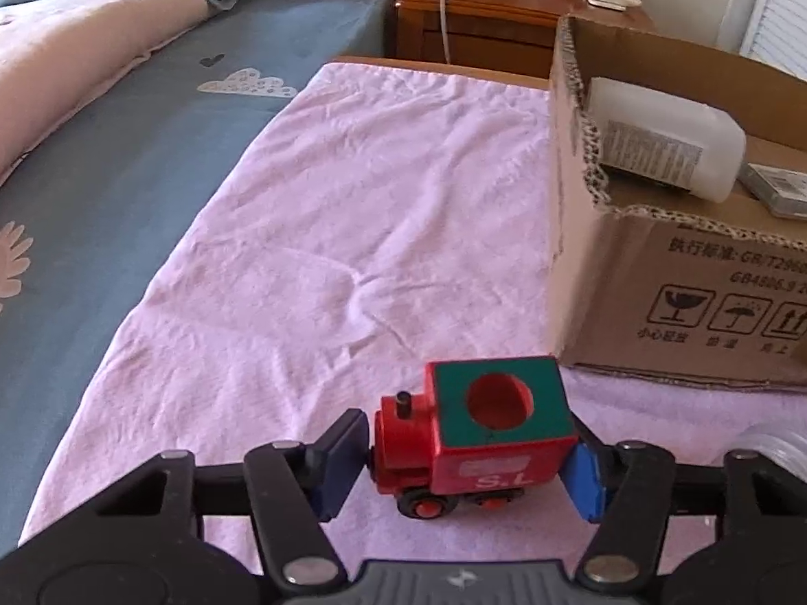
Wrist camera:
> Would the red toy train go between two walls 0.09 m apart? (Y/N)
Y
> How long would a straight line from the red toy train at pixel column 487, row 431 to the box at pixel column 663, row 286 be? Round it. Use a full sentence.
The distance separating the red toy train at pixel column 487, row 431 and the box at pixel column 663, row 286 is roughly 0.08 m.
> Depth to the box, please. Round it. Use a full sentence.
The box lies at roughly 0.15 m from the camera.
